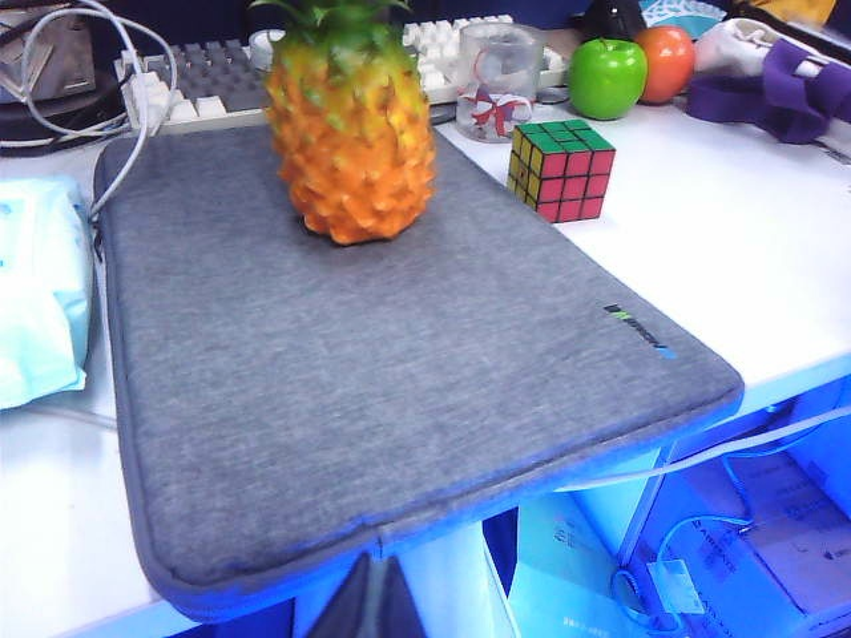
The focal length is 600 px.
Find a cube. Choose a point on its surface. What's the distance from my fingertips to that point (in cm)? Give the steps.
Where the fingertips would meet: at (377, 562), depth: about 9.5 cm
Cube: at (560, 165), depth: about 42.9 cm
Forward = object depth - fingertip depth = 42.9 - 9.5 = 33.4 cm
Right of the fingertips: about 9.7 cm
Down from the fingertips: about -14.8 cm
Distance = sqrt(forward^2 + right^2 + down^2) = sqrt(33.4^2 + 9.7^2 + (-14.8)^2) = 37.8 cm
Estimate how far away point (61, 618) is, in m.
0.215
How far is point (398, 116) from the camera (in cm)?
33.9
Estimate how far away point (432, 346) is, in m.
0.302
